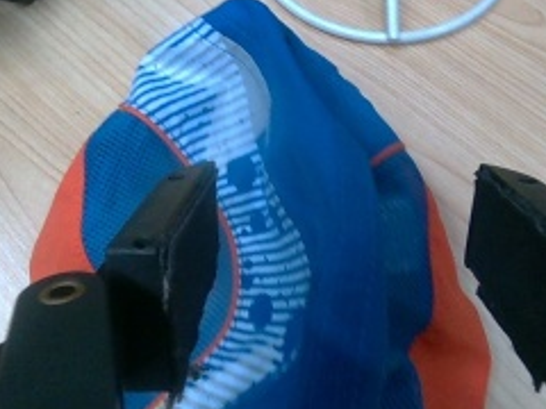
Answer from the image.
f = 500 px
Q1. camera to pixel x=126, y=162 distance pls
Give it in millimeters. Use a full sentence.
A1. From where the picture was taken, pixel x=126, y=162 is about 178 millimeters away.

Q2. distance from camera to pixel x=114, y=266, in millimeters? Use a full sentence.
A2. In camera coordinates, pixel x=114, y=266 has a depth of 71 millimeters.

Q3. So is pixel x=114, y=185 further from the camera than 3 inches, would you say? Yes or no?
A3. Yes

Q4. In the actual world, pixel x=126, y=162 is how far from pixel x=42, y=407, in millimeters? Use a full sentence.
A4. From pixel x=126, y=162 to pixel x=42, y=407 it is 135 millimeters.

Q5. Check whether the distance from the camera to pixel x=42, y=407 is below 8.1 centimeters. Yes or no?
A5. Yes

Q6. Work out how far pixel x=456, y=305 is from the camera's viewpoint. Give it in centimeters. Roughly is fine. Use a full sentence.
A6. In this image, the depth of pixel x=456, y=305 is roughly 17 centimeters.

